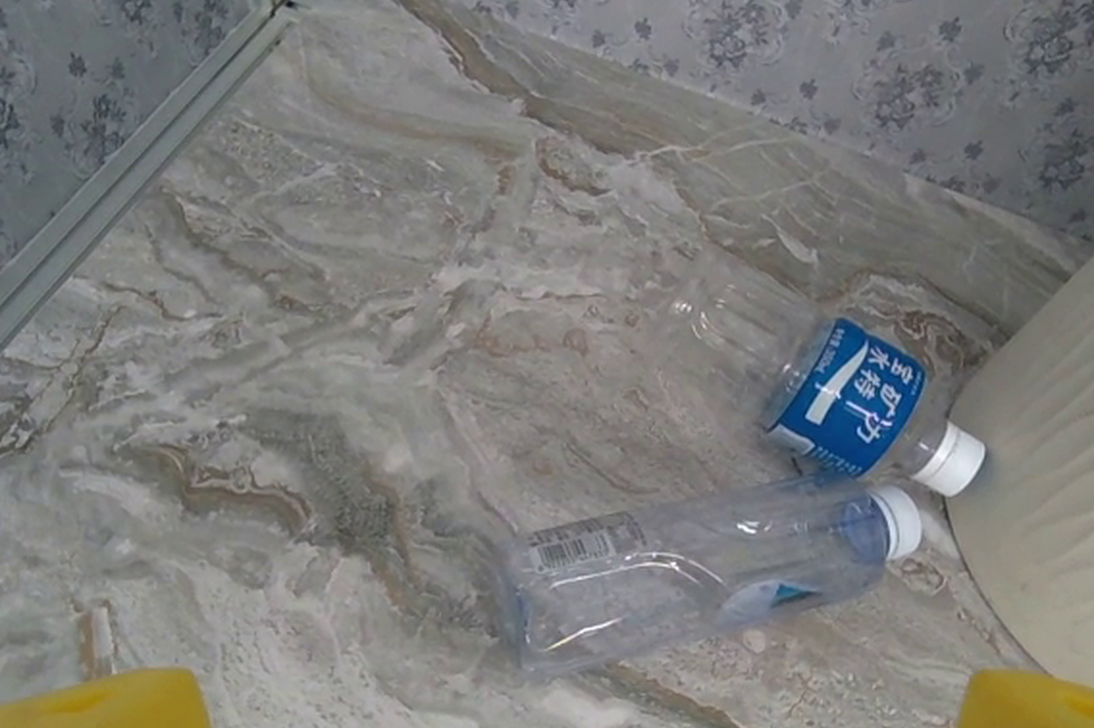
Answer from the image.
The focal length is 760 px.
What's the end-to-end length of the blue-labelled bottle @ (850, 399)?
17.1cm
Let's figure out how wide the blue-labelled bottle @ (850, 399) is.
6.2cm
